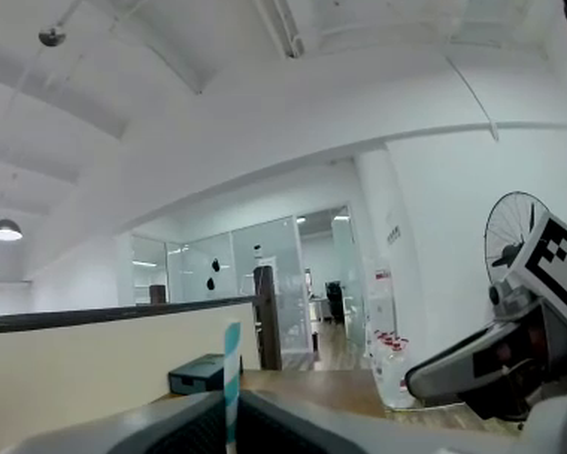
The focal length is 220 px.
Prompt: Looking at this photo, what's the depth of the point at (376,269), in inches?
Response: Roughly 107.4 in

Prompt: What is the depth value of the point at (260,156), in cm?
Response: Roughly 214.0 cm

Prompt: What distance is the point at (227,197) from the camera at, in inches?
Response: Roughly 172.9 in

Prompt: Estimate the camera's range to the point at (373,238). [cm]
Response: Roughly 348.2 cm

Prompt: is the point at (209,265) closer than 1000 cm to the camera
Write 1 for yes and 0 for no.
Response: 1

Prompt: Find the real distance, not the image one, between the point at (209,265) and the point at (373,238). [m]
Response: Roughly 3.003 m

